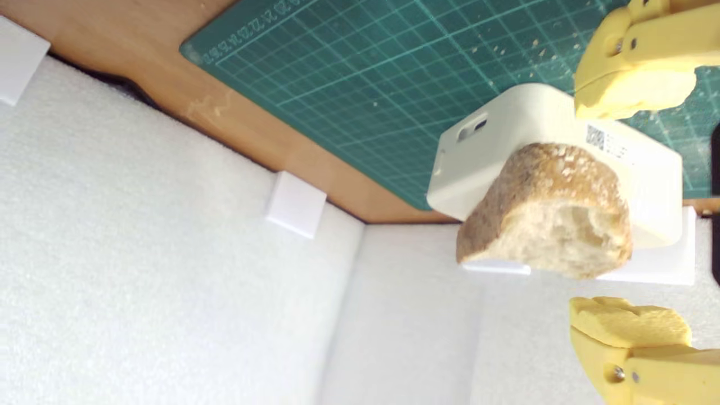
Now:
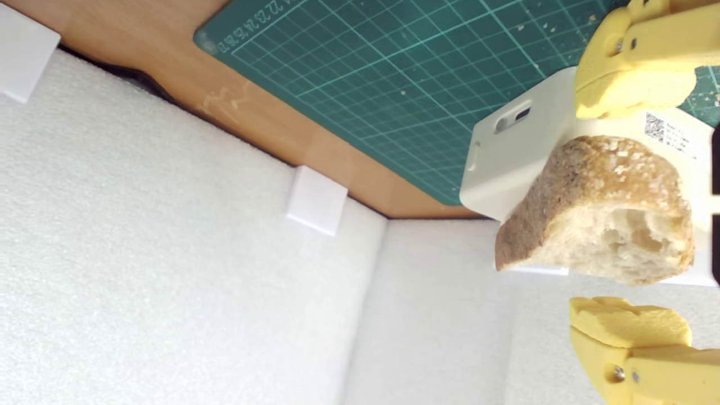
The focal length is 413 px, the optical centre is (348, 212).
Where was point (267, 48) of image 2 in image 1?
[249, 61]
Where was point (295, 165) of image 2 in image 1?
[275, 170]
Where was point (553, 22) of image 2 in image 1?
[502, 46]
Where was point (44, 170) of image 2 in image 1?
[31, 170]
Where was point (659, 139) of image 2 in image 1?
[600, 148]
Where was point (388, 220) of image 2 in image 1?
[365, 225]
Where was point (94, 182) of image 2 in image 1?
[79, 182]
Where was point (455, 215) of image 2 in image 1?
[427, 220]
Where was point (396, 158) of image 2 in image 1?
[371, 164]
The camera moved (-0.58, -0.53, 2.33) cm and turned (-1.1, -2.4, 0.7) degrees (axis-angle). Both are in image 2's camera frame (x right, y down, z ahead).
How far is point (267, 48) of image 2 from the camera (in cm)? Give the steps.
Match in image 1: (249, 61)
Lens distortion: small
With the camera's turn undone = (249, 61) rotated by (1.1, 2.4, -0.7) degrees = (265, 55)
Parallax in y = 55 − 48 = 7 px, too small to triangulate
Depth ≈ 30.0 cm
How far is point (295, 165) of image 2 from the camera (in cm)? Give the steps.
Match in image 1: (275, 170)
Lens distortion: small
With the camera's turn undone = (275, 170) rotated by (1.1, 2.4, -0.7) degrees = (292, 163)
Parallax in x = 292 − 295 = -3 px, too small to triangulate
Depth ≈ 50.7 cm
